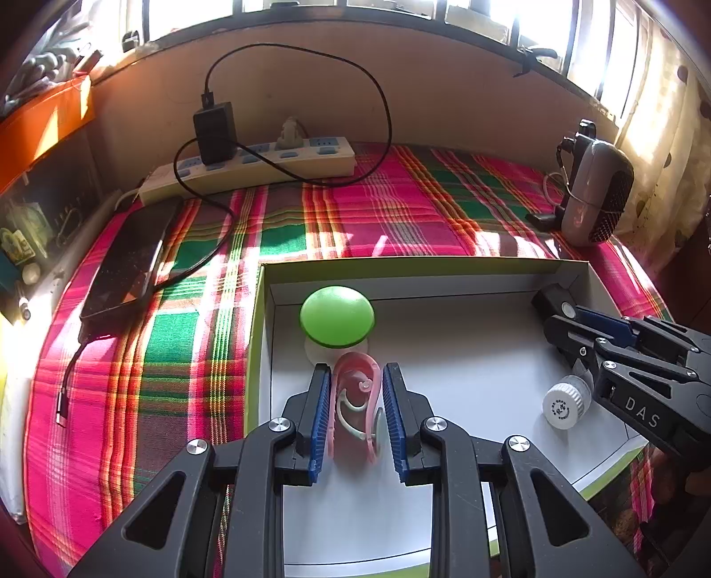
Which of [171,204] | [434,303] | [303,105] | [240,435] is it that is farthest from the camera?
[303,105]

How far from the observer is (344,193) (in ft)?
0.827

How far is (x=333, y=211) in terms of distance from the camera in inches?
8.97

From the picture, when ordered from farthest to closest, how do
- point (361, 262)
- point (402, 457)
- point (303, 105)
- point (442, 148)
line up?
point (442, 148) → point (303, 105) → point (361, 262) → point (402, 457)

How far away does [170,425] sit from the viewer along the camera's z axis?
0.361ft

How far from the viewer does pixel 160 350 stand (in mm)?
136

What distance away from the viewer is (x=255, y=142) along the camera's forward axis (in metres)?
0.323

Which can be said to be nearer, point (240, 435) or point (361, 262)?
point (240, 435)

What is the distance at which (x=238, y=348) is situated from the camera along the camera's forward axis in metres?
0.143

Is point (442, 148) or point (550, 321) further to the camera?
point (442, 148)

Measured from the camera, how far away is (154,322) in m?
0.147

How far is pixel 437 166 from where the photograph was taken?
0.322 meters

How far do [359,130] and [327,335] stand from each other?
13.74 inches

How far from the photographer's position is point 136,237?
186mm

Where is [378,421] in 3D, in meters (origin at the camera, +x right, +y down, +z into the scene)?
(0.011, 0.057, 0.123)

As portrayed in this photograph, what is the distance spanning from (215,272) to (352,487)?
162mm

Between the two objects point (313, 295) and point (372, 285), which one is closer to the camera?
point (313, 295)

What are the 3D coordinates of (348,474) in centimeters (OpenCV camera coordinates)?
(-0.3, 7.7, 10.5)

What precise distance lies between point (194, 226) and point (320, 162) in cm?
14.1

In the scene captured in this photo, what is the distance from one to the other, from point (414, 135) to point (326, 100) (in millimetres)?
145

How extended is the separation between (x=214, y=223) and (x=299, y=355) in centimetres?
16.0

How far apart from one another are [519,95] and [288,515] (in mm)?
574

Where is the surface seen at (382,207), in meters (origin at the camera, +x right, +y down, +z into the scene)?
(0.025, -0.085, 0.236)
